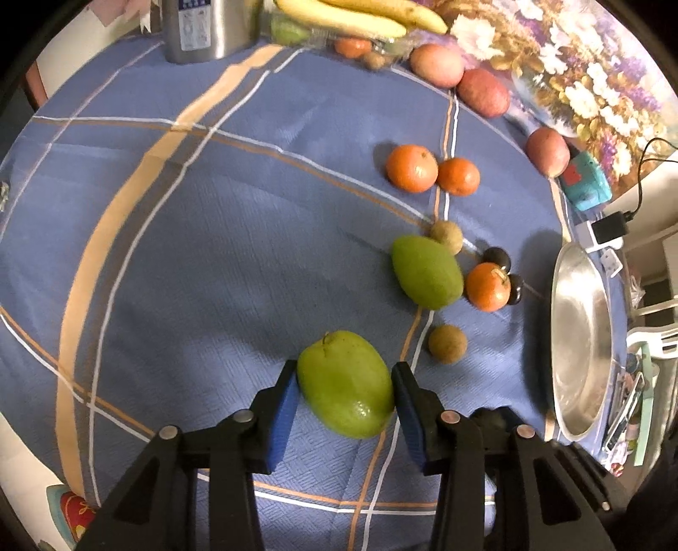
How distant is the green fruit at <344, 377> from the orange at <410, 165>?
a: 0.149 meters
b: 0.073 meters
Answer: a
How wide should I open the fingers to get around the green fruit at <344, 377>?
a: 0.037 meters
b: 0.011 meters
c: 0.020 meters
Answer: a
distance camera the orange at <410, 165>
a: 0.093 meters
b: 0.053 meters
c: 0.163 meters
Answer: c
